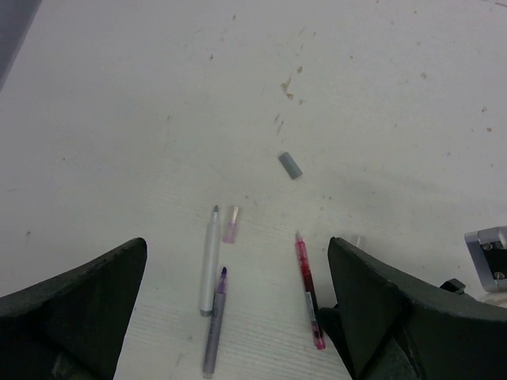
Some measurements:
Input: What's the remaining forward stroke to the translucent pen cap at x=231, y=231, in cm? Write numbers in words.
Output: Eleven centimetres.
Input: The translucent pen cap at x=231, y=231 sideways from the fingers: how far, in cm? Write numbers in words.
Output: Left by two centimetres.
